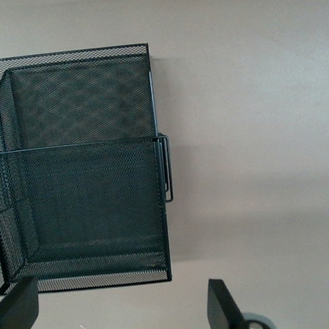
| jaw tip to the basket located at 76,194 distance | 38 cm |
